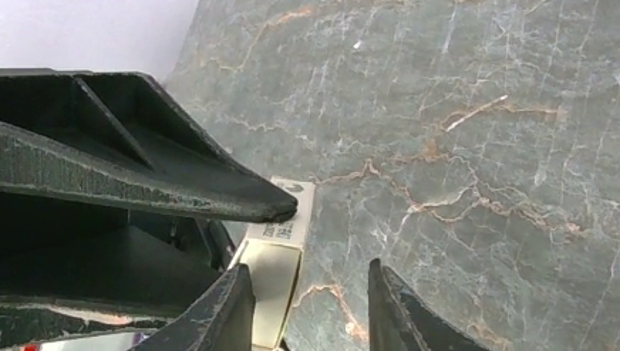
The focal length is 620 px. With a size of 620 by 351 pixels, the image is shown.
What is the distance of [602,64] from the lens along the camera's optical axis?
0.209m

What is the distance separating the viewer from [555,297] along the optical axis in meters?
0.200

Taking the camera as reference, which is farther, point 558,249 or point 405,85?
point 405,85

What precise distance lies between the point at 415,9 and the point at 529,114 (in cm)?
10.7

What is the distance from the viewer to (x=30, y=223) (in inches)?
7.59

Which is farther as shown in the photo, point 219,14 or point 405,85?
point 219,14

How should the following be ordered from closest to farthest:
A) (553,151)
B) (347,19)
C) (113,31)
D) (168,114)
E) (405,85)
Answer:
1. (168,114)
2. (553,151)
3. (405,85)
4. (347,19)
5. (113,31)

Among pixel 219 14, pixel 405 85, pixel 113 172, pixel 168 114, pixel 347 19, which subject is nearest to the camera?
pixel 113 172

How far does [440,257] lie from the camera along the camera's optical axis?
0.251 metres

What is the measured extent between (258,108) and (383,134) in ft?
0.556

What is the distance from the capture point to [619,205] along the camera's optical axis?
0.189m

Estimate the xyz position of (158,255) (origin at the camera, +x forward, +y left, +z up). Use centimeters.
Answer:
(20.2, 5.0, -2.6)

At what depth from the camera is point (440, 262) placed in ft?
0.822

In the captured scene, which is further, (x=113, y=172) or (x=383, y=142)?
(x=383, y=142)

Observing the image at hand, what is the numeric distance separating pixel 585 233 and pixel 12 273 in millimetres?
178

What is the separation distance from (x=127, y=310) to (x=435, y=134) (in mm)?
161

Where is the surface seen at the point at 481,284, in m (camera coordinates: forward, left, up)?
(0.229, -0.065, -0.041)

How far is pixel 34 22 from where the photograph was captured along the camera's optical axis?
70.6 cm

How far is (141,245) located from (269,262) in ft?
0.250

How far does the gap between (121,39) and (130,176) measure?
0.637 m

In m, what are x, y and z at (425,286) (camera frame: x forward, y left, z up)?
(0.255, -0.049, -0.047)

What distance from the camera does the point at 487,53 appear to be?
26.1 cm

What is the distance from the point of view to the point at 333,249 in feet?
1.055
